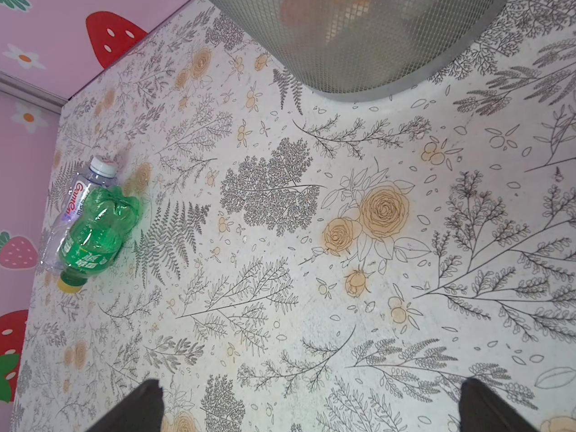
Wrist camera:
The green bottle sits 40.5 cm from the gripper's fingertips.
